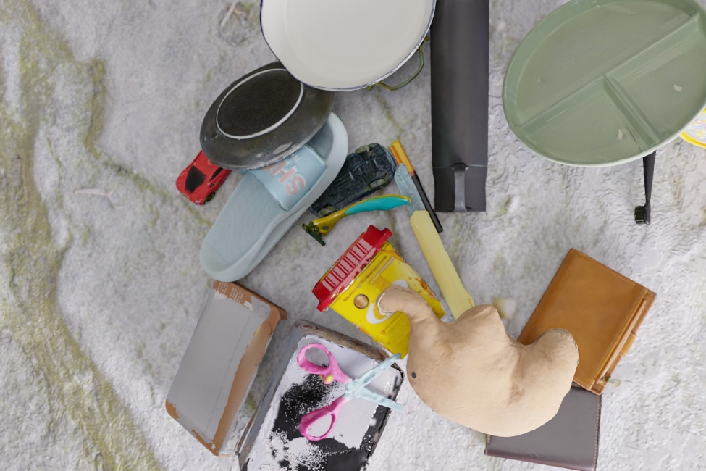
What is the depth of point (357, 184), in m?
0.785
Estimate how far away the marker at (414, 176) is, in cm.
79.7
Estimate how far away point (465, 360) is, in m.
0.648
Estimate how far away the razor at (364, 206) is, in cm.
78.2
